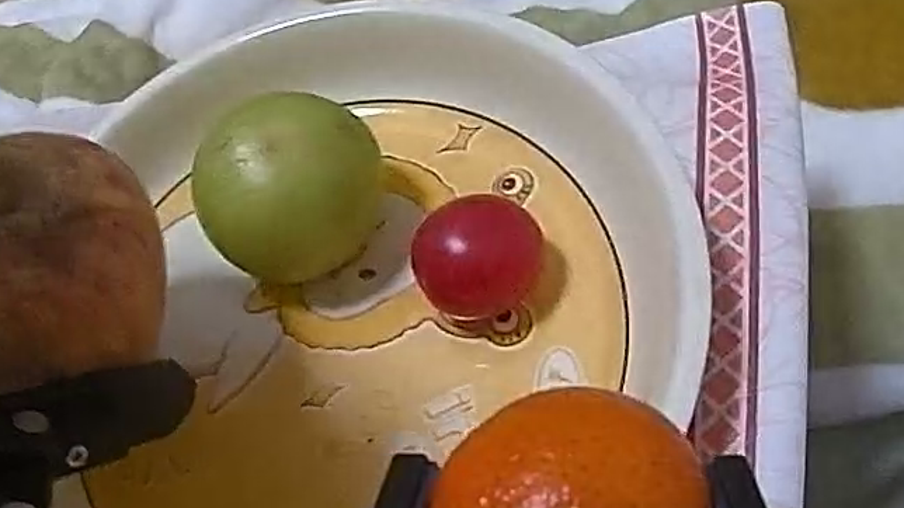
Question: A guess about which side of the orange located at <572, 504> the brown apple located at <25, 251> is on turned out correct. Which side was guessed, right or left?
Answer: Left.

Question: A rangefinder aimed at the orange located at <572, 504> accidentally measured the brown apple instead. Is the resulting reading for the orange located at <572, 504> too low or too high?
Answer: Too high.

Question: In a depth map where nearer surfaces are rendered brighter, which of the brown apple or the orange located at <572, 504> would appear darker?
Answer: The brown apple.

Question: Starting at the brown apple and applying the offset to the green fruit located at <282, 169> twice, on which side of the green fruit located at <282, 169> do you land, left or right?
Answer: Right.

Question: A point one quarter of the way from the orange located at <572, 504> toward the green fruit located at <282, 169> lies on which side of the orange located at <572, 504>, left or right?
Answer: Left.

